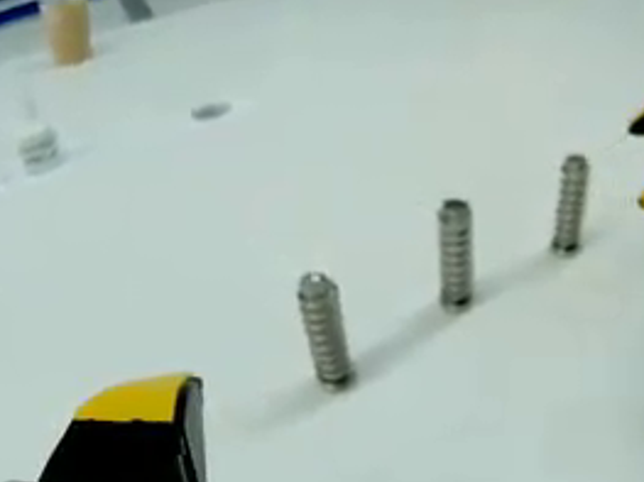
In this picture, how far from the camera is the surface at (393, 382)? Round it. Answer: I'd estimate 22 centimeters.
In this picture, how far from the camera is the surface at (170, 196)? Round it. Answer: I'd estimate 37 centimeters.
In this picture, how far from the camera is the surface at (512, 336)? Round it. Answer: I'd estimate 23 centimeters.
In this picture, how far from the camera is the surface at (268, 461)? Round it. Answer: I'd estimate 20 centimeters.
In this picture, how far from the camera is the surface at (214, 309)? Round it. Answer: I'd estimate 27 centimeters.
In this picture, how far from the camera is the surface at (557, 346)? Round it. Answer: I'd estimate 22 centimeters.
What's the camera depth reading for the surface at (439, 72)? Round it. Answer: About 51 centimeters.
